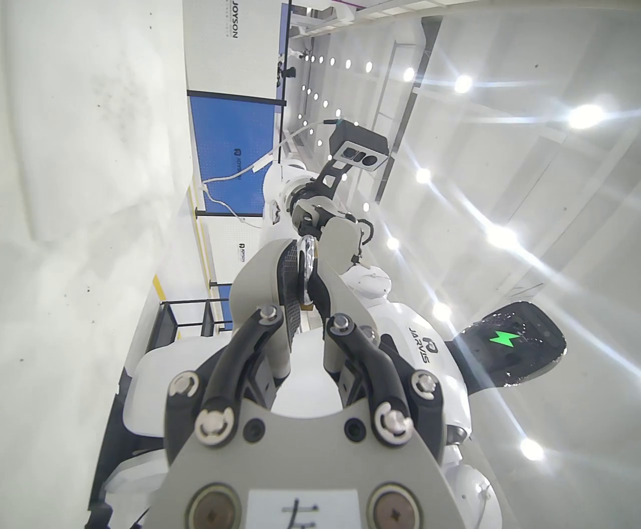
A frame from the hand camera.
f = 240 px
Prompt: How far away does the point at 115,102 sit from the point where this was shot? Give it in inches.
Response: Approximately 8.7 in.

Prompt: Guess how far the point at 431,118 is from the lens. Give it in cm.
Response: 398.3 cm from the camera.

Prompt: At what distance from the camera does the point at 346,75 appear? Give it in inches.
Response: Around 218.4 in.

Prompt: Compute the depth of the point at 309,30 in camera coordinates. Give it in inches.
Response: 193.8 in from the camera.

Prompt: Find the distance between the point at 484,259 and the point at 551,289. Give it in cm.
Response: That's roughly 88.2 cm.

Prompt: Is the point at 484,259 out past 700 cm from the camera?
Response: nope

